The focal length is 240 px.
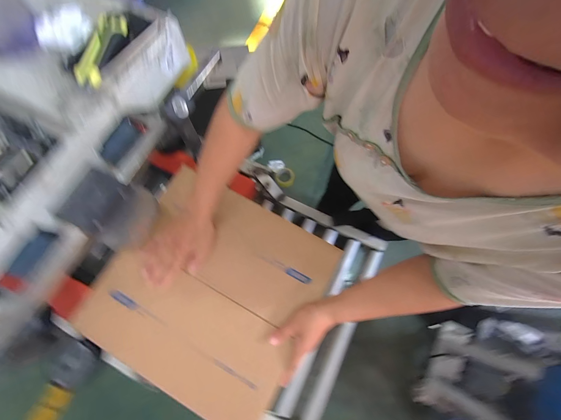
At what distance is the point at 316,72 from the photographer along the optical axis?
0.229 metres

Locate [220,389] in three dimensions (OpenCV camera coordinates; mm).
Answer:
(-97, 290, 394)

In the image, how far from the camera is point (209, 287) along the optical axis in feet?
1.429

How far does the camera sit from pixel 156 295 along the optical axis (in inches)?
16.58

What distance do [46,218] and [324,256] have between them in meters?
0.449

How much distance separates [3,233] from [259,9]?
8.469ft

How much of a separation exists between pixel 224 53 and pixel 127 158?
70.0cm

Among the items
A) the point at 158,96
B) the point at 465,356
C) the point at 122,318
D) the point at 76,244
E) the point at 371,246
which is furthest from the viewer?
the point at 465,356

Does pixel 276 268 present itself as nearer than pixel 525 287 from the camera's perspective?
No

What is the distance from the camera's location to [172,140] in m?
0.491

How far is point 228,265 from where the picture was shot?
447mm

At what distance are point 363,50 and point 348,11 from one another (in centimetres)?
2.8

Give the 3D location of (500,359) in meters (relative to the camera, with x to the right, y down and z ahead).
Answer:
(0.669, 0.456, 0.742)

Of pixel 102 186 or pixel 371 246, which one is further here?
pixel 371 246

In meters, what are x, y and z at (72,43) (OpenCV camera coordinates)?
(-0.348, -0.279, 0.407)

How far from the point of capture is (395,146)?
225 mm

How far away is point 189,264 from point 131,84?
1.043 feet

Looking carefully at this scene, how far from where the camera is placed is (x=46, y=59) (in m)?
0.400

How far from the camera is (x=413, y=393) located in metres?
1.054

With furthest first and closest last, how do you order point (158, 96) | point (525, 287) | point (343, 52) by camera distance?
point (158, 96) > point (525, 287) > point (343, 52)

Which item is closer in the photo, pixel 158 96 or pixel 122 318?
pixel 122 318

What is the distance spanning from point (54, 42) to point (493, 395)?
4.419 feet

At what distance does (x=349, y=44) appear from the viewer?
0.622 ft
